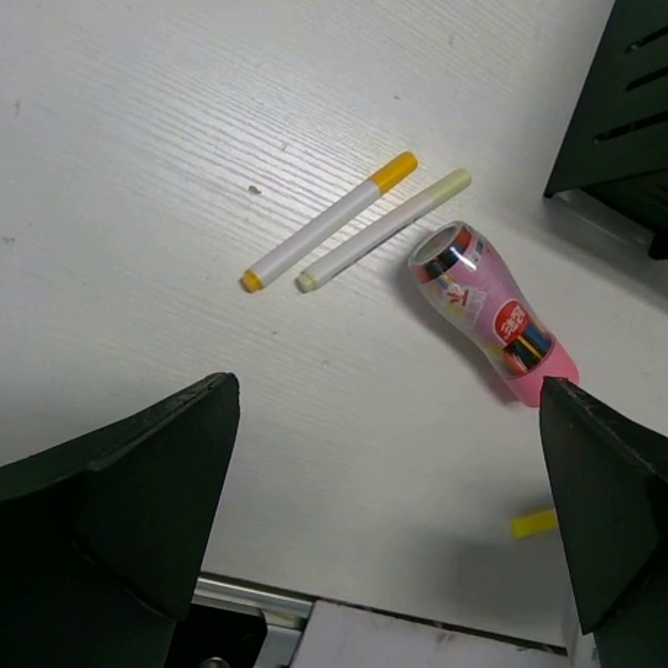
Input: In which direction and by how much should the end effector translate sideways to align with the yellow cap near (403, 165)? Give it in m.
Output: 0.002 right
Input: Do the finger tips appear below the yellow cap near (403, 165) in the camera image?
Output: yes
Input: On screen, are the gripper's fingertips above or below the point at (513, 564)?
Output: above
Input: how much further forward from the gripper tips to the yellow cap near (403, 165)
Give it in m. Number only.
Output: 0.204
